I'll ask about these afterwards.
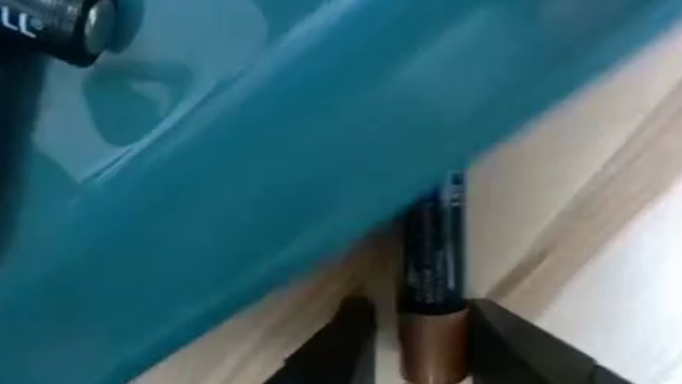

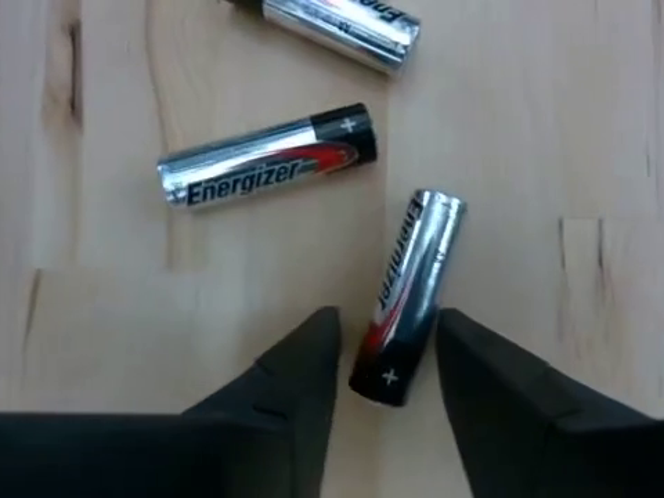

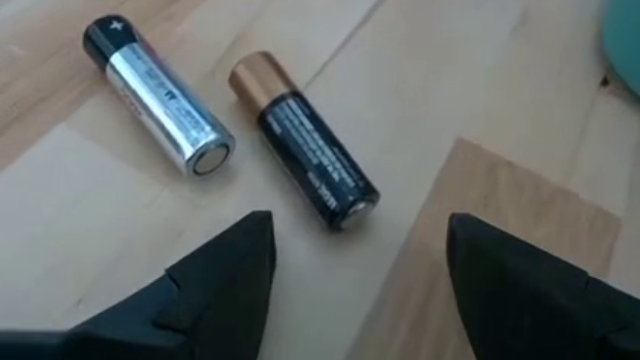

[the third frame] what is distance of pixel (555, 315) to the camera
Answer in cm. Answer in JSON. {"value_cm": 6.7}
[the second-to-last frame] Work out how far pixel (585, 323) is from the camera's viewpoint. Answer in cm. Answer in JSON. {"value_cm": 10.5}
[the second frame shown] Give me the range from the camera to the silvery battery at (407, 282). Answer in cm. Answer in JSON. {"value_cm": 9.7}
